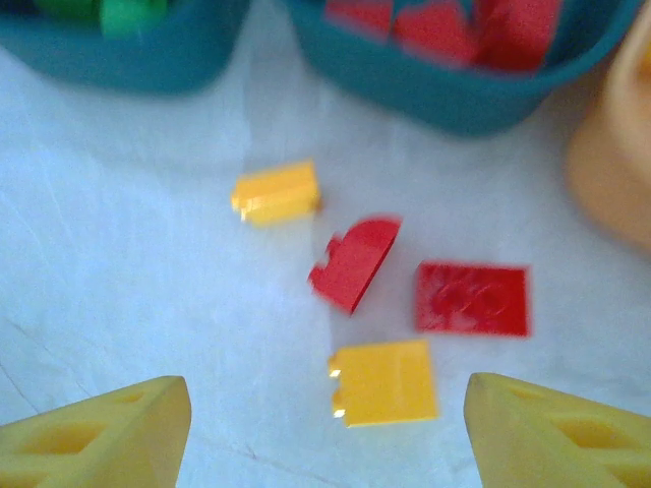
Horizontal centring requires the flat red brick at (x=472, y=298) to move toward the left.
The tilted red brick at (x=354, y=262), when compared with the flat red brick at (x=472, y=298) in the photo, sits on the left.
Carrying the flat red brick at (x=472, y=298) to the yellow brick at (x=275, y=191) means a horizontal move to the left in the frame.
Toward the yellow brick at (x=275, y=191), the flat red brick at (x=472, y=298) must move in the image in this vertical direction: up.
